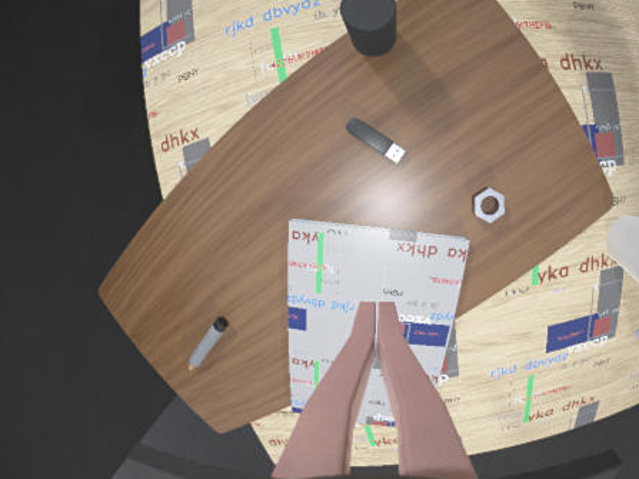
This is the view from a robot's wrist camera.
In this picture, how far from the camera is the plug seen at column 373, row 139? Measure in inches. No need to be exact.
10

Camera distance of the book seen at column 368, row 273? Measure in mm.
279

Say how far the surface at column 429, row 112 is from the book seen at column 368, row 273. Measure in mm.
149

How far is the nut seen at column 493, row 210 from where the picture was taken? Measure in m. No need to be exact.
0.24

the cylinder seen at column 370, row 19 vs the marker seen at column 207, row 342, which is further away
marker

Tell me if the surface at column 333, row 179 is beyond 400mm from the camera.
nope

